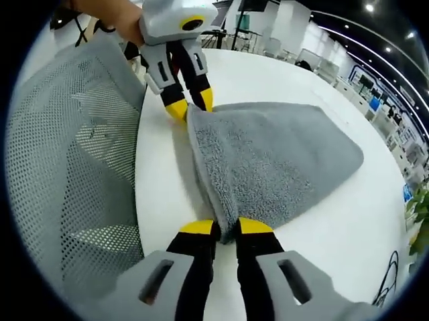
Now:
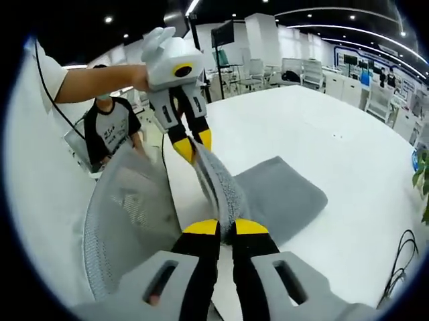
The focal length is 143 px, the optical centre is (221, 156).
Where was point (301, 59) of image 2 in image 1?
[321, 57]
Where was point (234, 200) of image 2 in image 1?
moved
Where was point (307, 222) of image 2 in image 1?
[324, 195]
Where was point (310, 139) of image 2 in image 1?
[324, 112]
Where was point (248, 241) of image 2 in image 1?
on the gripper
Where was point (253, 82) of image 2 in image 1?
hidden
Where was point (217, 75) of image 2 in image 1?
[232, 37]
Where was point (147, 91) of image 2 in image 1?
moved
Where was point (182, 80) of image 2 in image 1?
moved
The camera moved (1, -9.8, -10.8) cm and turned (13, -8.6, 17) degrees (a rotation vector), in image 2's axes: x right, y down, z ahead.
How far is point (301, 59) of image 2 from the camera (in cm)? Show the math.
Same point in image 1: (321, 57)
Lens distortion: too large to triangulate
Depth by eye: about 204.2 cm
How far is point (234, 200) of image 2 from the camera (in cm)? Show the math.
Same point in image 1: it moved, so can't triangulate
Depth by eye: about 12.5 cm
